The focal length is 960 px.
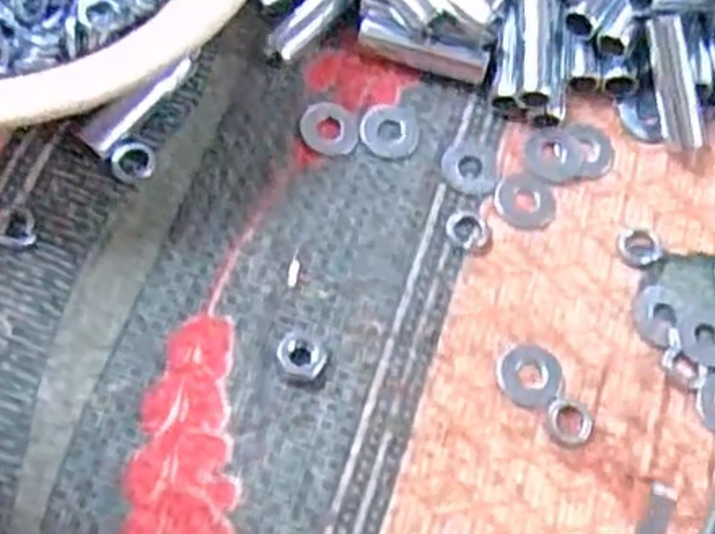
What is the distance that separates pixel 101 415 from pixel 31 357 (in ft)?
0.08

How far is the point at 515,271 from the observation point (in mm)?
289

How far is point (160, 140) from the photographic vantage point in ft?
0.95

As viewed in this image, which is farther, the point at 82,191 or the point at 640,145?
the point at 640,145

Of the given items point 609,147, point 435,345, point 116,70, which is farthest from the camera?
point 609,147

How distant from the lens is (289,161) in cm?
29.3

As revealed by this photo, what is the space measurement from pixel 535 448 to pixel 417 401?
0.114 ft

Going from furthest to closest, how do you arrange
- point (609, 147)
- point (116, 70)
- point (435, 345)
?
point (609, 147)
point (435, 345)
point (116, 70)

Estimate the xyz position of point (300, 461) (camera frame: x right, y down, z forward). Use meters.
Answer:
(-0.015, 0.052, 0.258)

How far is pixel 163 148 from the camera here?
0.29 meters

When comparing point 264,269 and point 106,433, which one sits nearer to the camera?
point 106,433

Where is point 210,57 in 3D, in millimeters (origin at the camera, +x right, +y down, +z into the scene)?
(-46, -66, 299)

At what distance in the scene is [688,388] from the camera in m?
0.28

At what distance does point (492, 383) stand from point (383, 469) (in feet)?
0.13

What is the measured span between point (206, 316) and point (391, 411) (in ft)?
0.19

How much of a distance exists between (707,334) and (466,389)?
76mm

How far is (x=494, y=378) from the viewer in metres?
0.28

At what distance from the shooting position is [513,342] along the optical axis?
11.02 inches

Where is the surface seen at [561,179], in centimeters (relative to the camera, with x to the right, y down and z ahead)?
(6.4, -2.8, 30.1)

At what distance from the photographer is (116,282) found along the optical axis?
0.27m

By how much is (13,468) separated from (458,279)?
0.13 m

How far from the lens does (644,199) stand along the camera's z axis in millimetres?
302

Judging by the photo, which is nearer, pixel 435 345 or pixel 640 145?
pixel 435 345
